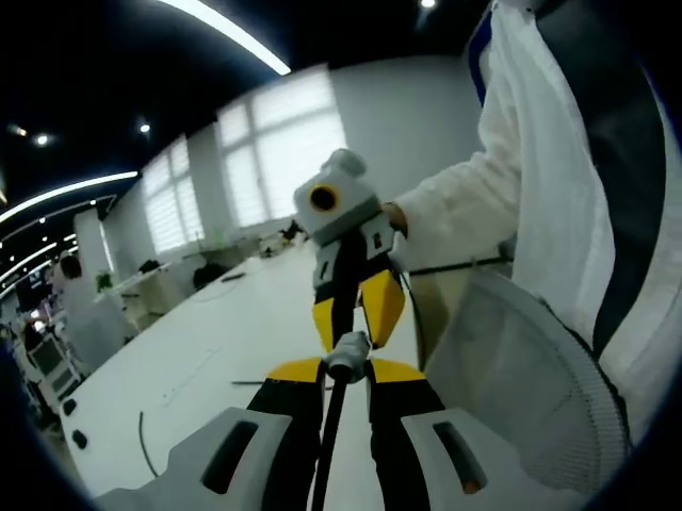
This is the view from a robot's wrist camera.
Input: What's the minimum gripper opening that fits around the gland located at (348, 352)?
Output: That'd be about 1.9cm.
